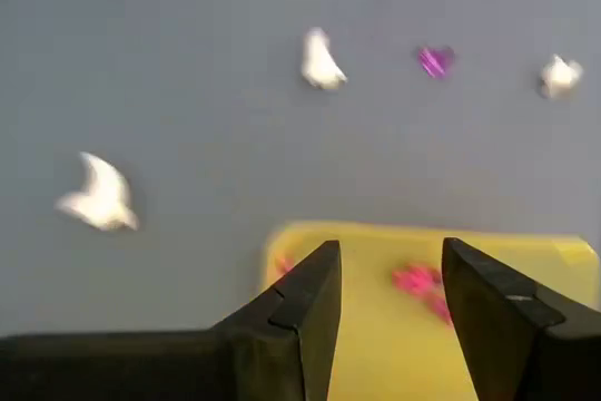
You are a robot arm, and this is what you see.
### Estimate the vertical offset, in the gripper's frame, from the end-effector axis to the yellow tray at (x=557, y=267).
Go 69 mm down.

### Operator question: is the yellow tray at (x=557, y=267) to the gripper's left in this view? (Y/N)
N.

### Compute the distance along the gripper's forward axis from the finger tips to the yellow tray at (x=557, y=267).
110 mm in the pointing direction.

